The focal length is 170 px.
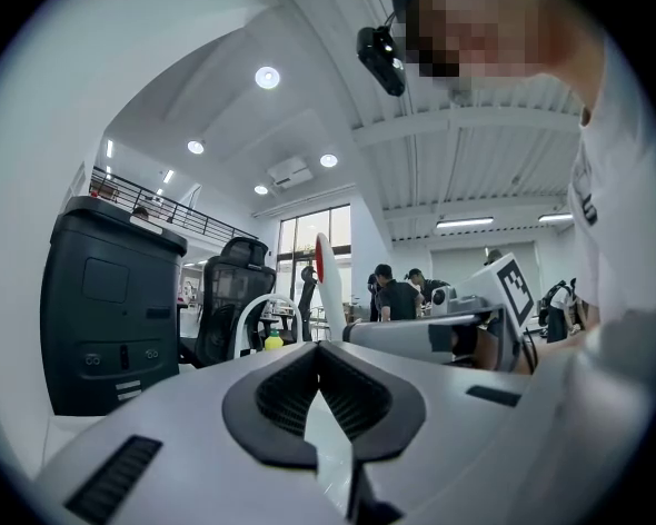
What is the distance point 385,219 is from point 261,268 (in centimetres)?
285.3

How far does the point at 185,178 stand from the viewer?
13.393 ft

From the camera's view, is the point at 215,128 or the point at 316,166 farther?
the point at 316,166

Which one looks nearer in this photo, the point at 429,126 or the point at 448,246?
the point at 429,126

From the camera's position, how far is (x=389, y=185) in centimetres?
249.2

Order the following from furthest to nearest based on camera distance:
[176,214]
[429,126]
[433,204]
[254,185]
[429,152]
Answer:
[254,185], [176,214], [433,204], [429,152], [429,126]

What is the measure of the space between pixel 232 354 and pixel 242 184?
6272 millimetres

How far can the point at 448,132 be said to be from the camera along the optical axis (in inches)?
49.55

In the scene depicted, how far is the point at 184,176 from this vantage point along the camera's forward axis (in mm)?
3999

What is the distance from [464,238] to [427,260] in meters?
1.339

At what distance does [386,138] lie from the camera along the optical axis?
1470 mm

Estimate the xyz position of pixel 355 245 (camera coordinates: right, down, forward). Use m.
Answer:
(0.865, -0.548, 5.297)

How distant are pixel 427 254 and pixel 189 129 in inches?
294.81

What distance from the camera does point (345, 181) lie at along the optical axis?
517.5 cm

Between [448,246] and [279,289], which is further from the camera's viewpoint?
[279,289]

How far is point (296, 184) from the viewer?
5.529 metres

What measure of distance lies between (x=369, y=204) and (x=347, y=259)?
119.91 inches

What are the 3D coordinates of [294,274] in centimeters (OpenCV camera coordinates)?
(-128.2, 44.3, 624.9)

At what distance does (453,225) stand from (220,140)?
619.9cm

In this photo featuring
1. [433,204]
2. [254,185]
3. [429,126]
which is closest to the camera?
[429,126]

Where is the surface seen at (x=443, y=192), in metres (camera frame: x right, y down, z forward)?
(1.911, -1.145, 2.405)

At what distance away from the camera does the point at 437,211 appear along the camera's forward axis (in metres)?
2.758

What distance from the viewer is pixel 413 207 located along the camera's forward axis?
304.0 centimetres
